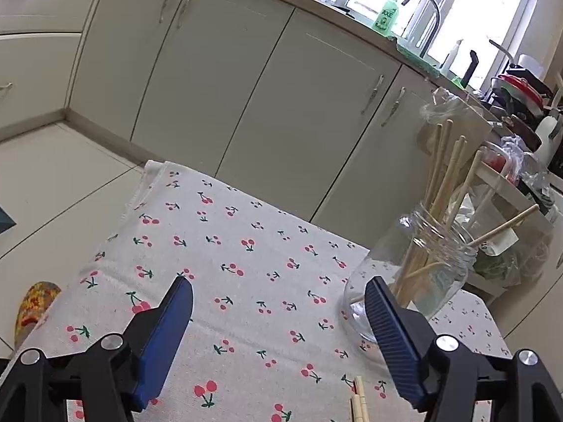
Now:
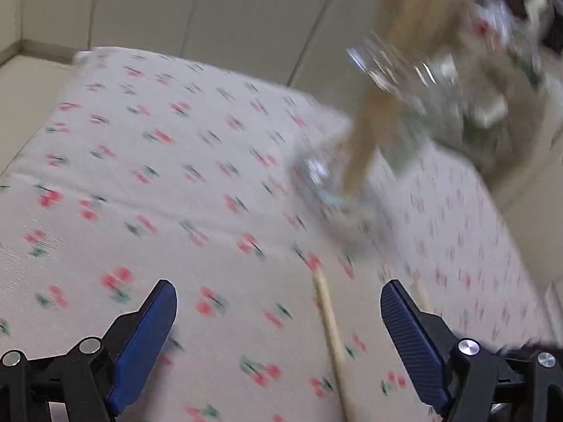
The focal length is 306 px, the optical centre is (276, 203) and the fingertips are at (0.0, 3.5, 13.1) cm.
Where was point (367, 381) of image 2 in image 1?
out of view
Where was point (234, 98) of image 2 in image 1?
[290, 239]
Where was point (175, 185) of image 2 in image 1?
[248, 315]
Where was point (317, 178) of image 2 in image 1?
[360, 318]
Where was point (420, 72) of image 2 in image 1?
[447, 227]
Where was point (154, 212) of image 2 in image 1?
[233, 337]
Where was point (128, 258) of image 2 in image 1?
[214, 373]
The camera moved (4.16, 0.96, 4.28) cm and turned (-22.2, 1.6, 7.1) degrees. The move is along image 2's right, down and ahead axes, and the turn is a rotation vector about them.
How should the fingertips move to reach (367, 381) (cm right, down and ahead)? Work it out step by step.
In image 1: out of view, so can't triangulate
Estimated depth ~ 14.4 cm
Right of the camera ~ 5.1 cm
Down from the camera ~ 10.0 cm
From the fingertips = (right, down, depth) - fingertips = (5.1, 10.0, 14.4) - (0.0, 3.5, 13.1) = (5.1, 6.5, 1.3) cm
Between the fingers? no
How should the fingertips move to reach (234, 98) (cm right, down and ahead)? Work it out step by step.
In image 1: (290, 239)
Lens distortion: small
Corrected for the turn = (290, 239) rotated by (22.2, -1.6, -7.1) degrees = (279, 117)
Disparity in x = 279 - 234 = 45 px
Pixels from centre = 279 - 276 = 3 px
Depth = (focal length * move right - pixels from centre * move ahead) / disparity = (306 * 4.16 - 3 * 4.28) / 45 = (1272.96 - 12.84) / 45 = 1260.12 / 45 = 28.0 cm
Right of the camera ~ -4.0 cm
Down from the camera ~ -10.1 cm
From the fingertips = (right, down, depth) - fingertips = (-4.0, -10.1, 28.0) - (0.0, 3.5, 13.1) = (-4.0, -13.6, 14.9) cm
Between the fingers? no
